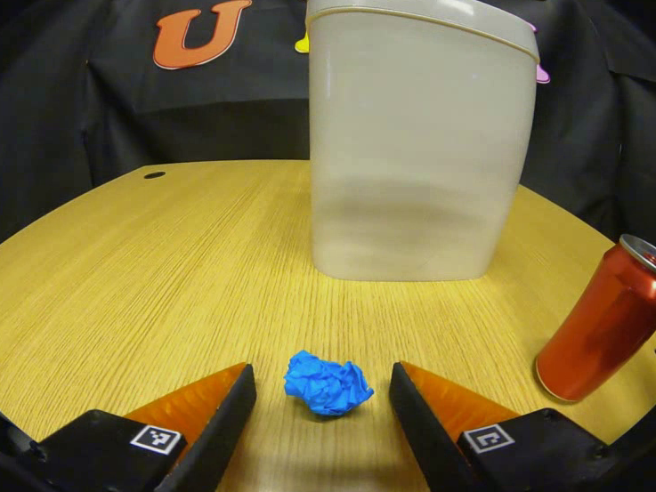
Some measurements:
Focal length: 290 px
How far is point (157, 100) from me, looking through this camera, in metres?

0.557 metres

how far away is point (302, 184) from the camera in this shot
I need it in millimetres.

465 millimetres

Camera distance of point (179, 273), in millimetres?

220 millimetres

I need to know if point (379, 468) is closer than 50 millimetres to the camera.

no

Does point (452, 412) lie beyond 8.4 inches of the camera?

no

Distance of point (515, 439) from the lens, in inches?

2.1 inches

